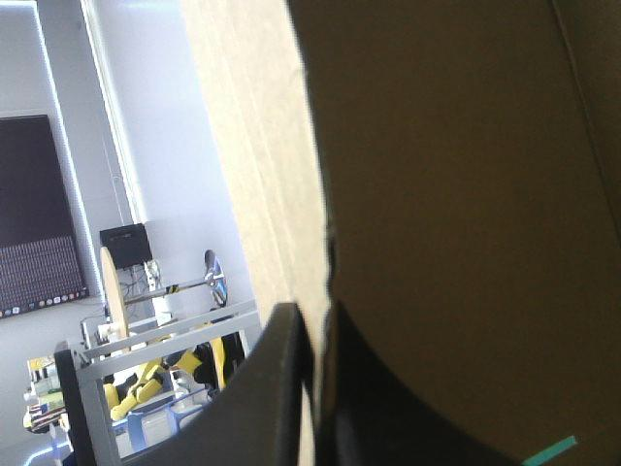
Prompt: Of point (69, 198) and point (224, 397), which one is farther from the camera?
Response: point (69, 198)

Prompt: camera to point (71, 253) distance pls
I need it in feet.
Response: 12.7

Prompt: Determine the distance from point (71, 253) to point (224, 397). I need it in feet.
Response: 13.9

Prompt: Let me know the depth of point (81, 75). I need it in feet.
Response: 13.1

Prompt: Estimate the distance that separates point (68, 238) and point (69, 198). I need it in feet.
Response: 1.1

